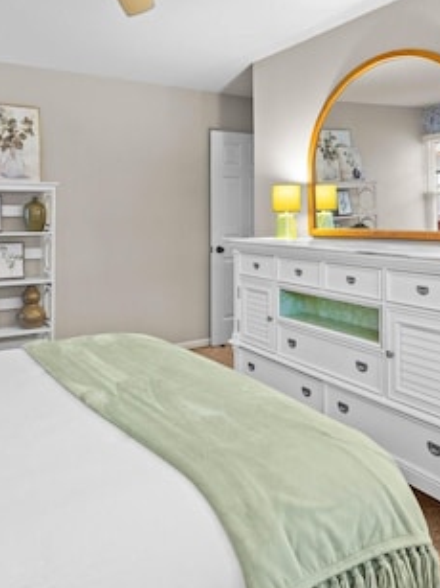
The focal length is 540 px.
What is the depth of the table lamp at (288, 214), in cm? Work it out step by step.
Endpoints: (286, 183), (286, 239)
Real span ≈ 36.7 cm
Span in pixels = 239 - 183 = 56 px
Depth = focal length · real span / span in pixels = 540 · 36.7 / 56 = 353.9 cm
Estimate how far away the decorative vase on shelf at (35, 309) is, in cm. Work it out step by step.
Endpoints: (32, 285), (32, 329)
Real span ≈ 32.9 cm
Span in pixels = 329 - 285 = 44 px
Depth = focal length · real span / span in pixels = 540 · 32.9 / 44 = 403.8 cm
